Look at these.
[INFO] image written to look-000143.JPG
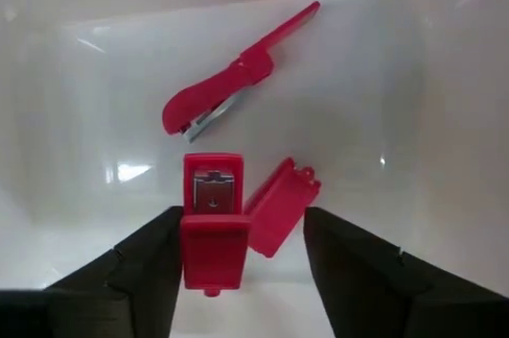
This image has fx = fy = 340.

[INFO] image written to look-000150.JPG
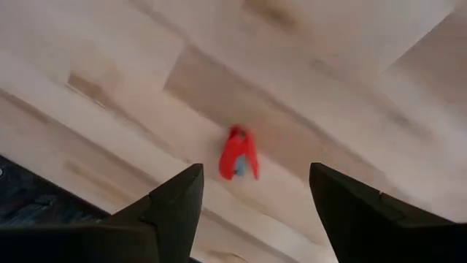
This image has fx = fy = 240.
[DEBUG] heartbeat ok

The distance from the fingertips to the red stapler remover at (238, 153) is 7 centimetres.
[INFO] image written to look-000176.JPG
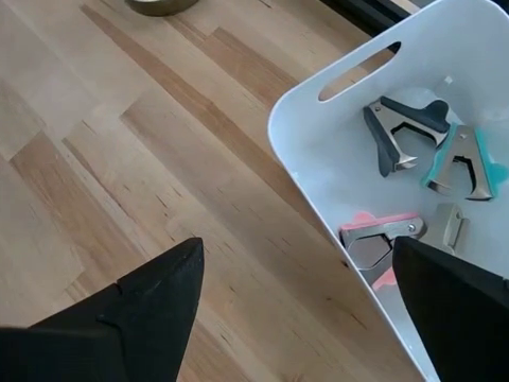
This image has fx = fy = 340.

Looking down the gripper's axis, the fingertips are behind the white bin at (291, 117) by 10 centimetres.
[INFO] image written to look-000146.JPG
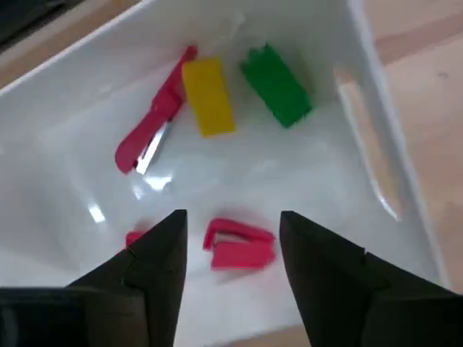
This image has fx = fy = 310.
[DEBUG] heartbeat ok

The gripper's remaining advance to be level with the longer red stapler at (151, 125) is 7 centimetres.
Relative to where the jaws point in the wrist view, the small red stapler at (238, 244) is 4 centimetres down.
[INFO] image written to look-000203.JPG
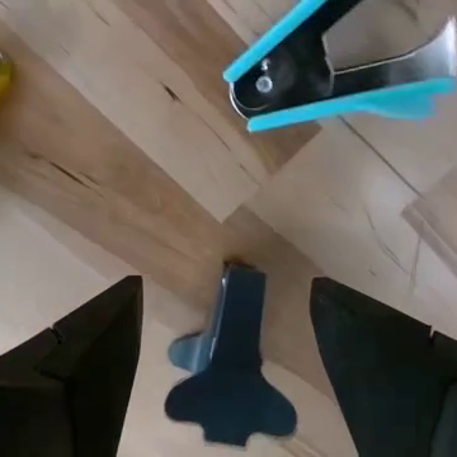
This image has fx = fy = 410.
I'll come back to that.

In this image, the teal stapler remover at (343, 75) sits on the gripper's right.
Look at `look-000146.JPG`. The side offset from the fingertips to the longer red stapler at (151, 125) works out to 4 centimetres left.
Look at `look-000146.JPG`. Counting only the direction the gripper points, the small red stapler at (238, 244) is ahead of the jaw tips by 6 centimetres.
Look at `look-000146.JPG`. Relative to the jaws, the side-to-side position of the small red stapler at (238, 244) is 1 centimetre right.
